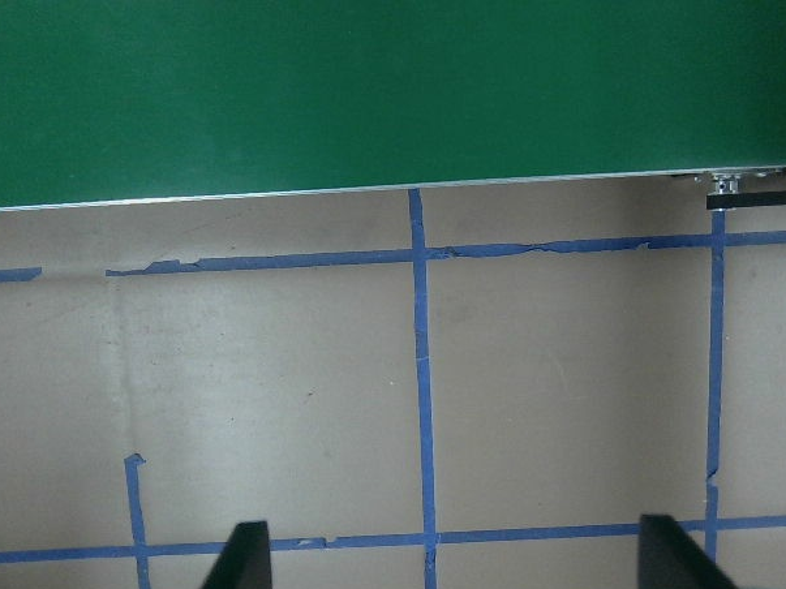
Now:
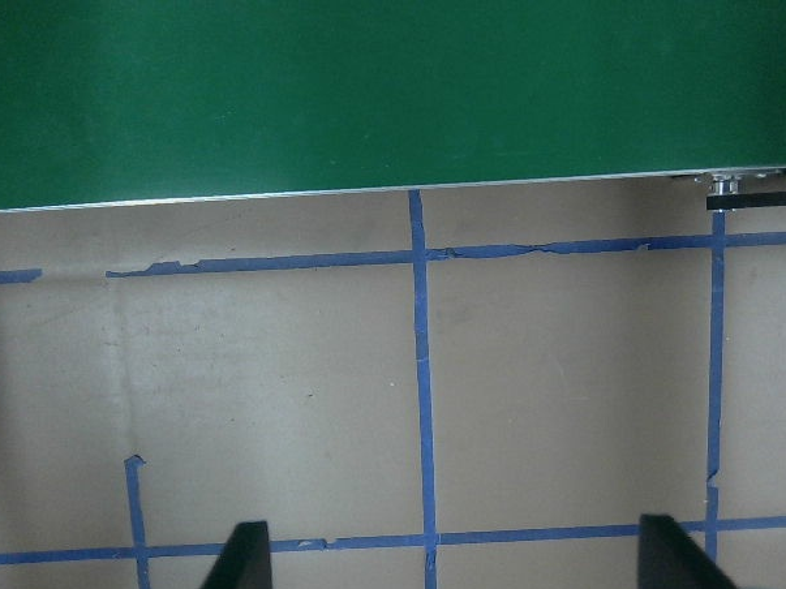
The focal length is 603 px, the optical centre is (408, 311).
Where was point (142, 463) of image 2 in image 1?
[142, 461]
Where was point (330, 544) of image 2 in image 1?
[330, 542]
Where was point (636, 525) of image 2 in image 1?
[636, 524]
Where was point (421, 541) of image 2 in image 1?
[421, 540]
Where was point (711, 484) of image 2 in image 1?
[710, 483]
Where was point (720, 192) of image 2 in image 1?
[720, 191]
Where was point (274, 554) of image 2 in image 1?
[274, 553]
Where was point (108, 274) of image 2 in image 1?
[108, 272]
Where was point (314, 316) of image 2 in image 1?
[314, 314]
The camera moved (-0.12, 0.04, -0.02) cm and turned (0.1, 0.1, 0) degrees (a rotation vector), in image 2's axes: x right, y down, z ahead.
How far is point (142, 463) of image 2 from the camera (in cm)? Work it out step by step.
Match in image 1: (142, 461)
Lens distortion: small
With the camera's turn undone = (142, 461) rotated by (-0.1, -0.1, 0) degrees = (141, 462)
Shift in x = 141 - 142 = -1 px, too small to triangulate
Depth by eye: about 53.3 cm
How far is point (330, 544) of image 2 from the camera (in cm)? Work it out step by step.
Match in image 1: (330, 542)
Lens distortion: small
With the camera's turn undone = (330, 542) rotated by (-0.1, -0.1, 0) degrees = (329, 543)
Shift in x = 329 - 330 = -1 px, too small to triangulate
Depth by eye: about 54.3 cm
